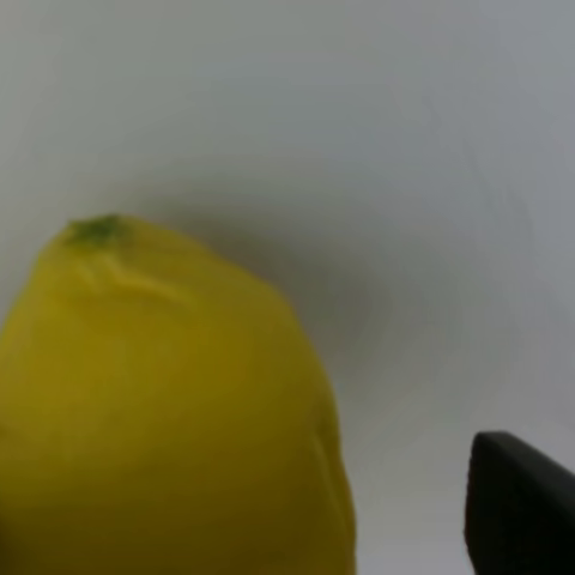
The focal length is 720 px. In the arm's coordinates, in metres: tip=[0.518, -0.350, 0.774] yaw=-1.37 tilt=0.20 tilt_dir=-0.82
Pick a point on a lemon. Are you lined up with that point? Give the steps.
Lemon: pixel (163, 406)
Going straight down, the gripper lands at: (218, 477)
Error right in the image ≈ -0.010 m
Error up in the image ≈ 0.019 m
Image right, in the arm's axes = (cos(yaw), sin(yaw)) = (cos(-1.37), sin(-1.37)) = (0.199, -0.980)
Image up, in the arm's axes = (-sin(yaw), cos(yaw)) = (0.980, 0.199)
Move = error right × image right + error up × image up = -0.010 × (0.199, -0.980) + 0.019 × (0.980, 0.199) = (0.017, 0.014) m
New position = tip + move = (0.518, -0.350) + (0.017, 0.014) = (0.535, -0.336) m
Distance to move = √(0.017² + 0.014²) = 0.022 m
Lined up (within 0.02 m)? 0.022 ≥ 0.02, so no
